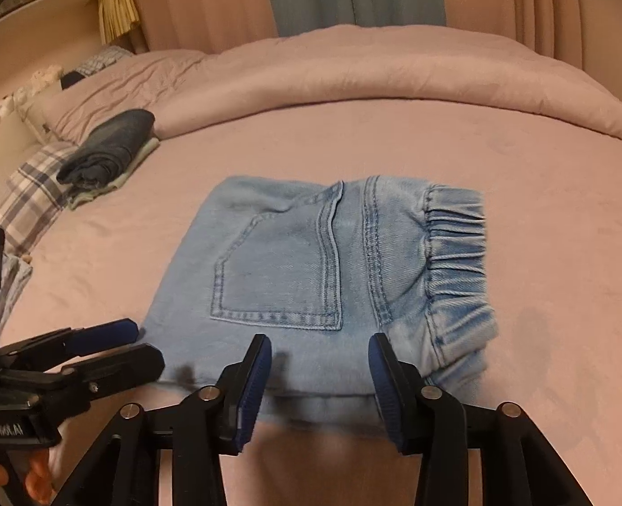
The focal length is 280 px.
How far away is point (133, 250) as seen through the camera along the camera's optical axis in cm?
28.8

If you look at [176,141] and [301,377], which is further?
[176,141]

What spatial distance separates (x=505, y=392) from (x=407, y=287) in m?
0.09

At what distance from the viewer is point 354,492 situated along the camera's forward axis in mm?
101

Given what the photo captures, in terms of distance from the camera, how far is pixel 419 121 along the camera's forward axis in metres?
0.35

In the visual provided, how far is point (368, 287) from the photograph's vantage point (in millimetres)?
141

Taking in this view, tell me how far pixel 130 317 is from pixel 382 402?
234 mm

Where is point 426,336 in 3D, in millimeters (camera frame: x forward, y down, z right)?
(109, 35, 49)

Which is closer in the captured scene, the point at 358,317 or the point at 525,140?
the point at 358,317

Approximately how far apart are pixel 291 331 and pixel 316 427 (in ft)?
0.18

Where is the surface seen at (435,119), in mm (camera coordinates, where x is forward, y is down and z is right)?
(351, -200, 182)

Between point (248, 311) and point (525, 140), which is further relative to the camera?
point (525, 140)

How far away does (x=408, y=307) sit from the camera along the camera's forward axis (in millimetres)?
129

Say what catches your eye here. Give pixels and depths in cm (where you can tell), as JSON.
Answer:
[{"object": "pants", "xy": [324, 267], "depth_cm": 16.1}, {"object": "plaid pillow", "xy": [21, 199]}]

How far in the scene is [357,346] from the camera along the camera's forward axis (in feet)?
0.45

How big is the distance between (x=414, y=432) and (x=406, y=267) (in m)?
0.08

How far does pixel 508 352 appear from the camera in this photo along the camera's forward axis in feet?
0.42

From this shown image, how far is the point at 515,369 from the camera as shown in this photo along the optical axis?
0.393ft
